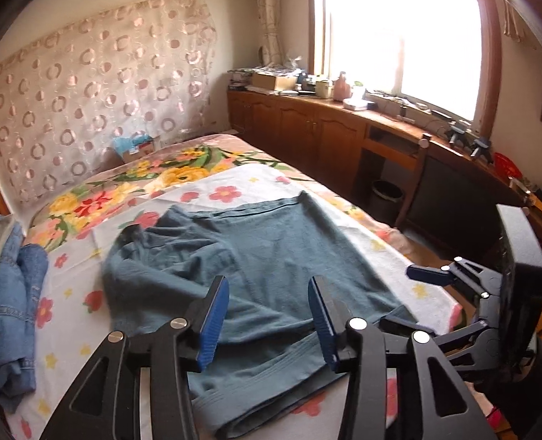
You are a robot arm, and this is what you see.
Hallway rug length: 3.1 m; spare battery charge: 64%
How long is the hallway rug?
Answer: The hallway rug is 3.1 m long.
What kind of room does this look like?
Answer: A bedroom
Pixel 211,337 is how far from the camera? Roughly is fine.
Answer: The photo places pixel 211,337 at a depth of 3 inches.
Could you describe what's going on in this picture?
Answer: A piece of clothing is spread out on a bed with a colourful patterned cover, and black robot parts reach in from the bottom and the right. Behind the bed are a pale padded headboard and a long stretch of wooden cabinets. Bright light comes in through a window above the cabinets.
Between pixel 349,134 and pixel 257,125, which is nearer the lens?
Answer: Out of pixel 257,125 and pixel 349,134, closest to the camera is pixel 349,134.
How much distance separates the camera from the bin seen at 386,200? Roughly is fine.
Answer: The range from the camera to the bin seen at 386,200 is 50 inches.
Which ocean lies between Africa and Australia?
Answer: The Indian Ocean lies between Africa and Australia.
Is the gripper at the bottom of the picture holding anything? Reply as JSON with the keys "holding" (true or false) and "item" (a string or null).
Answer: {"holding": false, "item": null}
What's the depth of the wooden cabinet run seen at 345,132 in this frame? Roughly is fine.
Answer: The photo places the wooden cabinet run seen at 345,132 at a depth of 47 inches.
